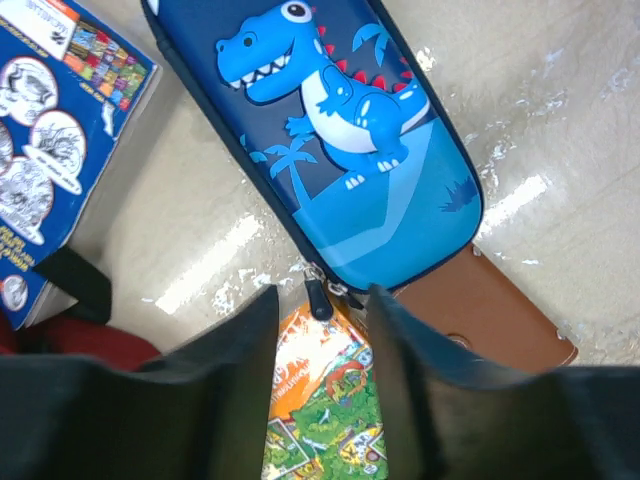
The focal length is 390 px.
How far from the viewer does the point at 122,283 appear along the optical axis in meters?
0.28

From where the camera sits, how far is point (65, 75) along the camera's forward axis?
222mm

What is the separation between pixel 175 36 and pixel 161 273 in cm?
15.3

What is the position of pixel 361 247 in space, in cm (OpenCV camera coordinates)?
(1.7, 0.1, 20.7)

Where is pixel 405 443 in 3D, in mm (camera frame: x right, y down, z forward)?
(15, 39, 76)

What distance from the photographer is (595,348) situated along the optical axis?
0.24 meters

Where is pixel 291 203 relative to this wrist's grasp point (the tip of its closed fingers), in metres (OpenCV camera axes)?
(-0.017, -0.040, 0.054)

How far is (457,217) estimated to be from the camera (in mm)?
198

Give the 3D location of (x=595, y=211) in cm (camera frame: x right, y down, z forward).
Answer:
(15.5, -2.0, 22.5)

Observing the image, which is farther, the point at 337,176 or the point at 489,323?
the point at 489,323

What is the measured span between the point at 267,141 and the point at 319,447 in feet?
0.65

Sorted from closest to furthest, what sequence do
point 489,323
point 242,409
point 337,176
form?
point 242,409, point 337,176, point 489,323

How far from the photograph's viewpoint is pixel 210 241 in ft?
0.86

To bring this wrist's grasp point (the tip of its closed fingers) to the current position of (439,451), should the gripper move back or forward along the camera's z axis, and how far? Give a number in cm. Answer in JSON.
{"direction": "back", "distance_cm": 8.8}

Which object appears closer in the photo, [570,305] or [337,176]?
[337,176]

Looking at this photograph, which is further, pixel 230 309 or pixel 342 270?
pixel 230 309

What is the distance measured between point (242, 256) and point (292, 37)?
0.14 meters

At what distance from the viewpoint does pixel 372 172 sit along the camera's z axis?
19.5 cm

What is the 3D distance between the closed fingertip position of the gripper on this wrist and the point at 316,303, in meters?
0.09

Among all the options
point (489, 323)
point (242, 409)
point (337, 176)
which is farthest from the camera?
point (489, 323)

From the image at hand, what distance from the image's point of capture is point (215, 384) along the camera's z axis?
6.2 centimetres

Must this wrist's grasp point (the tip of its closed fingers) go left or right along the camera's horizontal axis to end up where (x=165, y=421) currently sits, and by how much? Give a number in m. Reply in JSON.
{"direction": "left", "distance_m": 0.020}

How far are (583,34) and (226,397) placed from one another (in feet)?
0.82

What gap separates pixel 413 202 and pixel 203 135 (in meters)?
0.14

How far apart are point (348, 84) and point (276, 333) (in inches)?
4.85

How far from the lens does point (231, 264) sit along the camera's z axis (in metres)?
0.27

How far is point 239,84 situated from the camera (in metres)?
0.19
